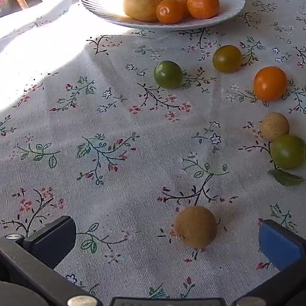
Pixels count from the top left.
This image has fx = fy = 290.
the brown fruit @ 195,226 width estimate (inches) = 1.0
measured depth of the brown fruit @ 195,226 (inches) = 6.6
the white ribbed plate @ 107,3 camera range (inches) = 12.8
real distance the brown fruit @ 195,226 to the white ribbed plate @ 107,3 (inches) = 11.8
